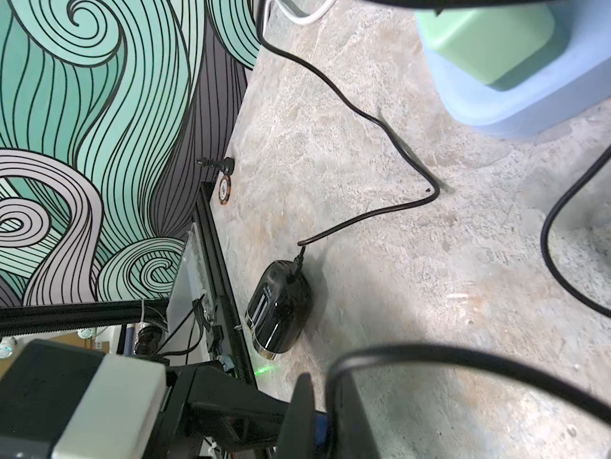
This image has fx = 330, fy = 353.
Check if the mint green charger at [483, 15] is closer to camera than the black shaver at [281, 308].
Yes
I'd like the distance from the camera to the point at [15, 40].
36.4 cm
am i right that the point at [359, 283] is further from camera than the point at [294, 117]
No
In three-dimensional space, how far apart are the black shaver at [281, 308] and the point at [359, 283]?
7.1 cm
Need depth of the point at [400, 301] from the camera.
19.5 cm
